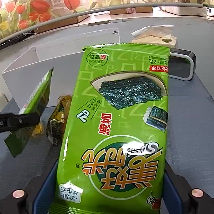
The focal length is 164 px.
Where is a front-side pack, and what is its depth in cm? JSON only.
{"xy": [117, 126], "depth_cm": 10.6}
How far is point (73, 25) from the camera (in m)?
0.631
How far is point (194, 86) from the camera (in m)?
0.357
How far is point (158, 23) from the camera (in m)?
0.544
